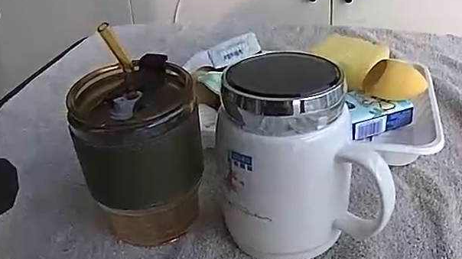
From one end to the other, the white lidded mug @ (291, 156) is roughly 5 inches.
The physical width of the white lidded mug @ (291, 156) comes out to 3 inches.
